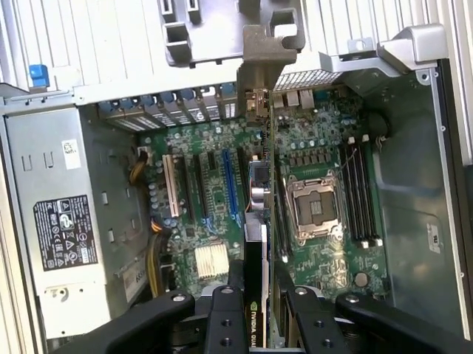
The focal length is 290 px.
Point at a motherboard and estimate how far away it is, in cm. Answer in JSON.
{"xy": [197, 178], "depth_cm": 40.8}
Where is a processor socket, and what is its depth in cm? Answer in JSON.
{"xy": [314, 202], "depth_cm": 41.2}
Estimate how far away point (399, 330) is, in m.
0.093
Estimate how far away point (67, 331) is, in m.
0.270
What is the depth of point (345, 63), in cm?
27.6
